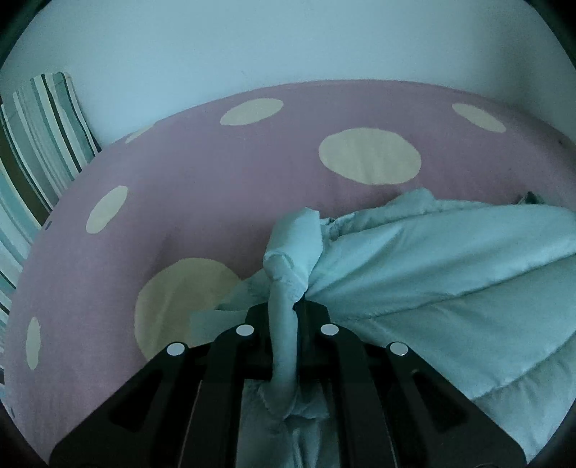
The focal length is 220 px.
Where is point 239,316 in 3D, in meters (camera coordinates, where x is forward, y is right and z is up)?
(0.114, -0.027, -0.045)

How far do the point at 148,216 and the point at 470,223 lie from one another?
0.979 ft

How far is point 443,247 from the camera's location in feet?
0.371

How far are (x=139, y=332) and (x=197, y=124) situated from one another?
362 millimetres

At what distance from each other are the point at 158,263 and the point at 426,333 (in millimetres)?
204

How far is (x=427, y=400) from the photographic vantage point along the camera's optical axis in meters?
0.046

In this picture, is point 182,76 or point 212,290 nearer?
point 212,290

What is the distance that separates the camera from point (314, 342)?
0.076m

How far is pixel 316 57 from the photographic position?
1.152ft

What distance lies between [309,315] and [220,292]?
0.081 metres

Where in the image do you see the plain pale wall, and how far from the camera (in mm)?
(288, 47), 338 mm

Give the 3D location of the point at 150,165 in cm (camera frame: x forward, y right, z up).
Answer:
(29.5, -22.1, 11.0)

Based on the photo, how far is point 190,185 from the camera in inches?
9.04

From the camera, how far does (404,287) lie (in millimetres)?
109

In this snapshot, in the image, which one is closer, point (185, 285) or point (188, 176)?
point (185, 285)

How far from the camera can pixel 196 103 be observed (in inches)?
17.76

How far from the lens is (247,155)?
0.795 feet

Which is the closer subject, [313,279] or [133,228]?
[313,279]

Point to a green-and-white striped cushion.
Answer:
[40, 144]
